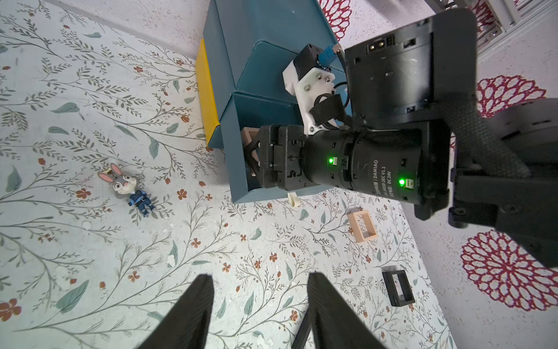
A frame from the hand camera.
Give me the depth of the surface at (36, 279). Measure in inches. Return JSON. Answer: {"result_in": 8.5}
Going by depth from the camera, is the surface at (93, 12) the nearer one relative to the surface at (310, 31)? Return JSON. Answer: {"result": false}
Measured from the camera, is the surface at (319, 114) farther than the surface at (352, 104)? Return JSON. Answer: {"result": true}
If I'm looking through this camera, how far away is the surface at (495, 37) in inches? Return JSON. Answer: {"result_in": 20.8}
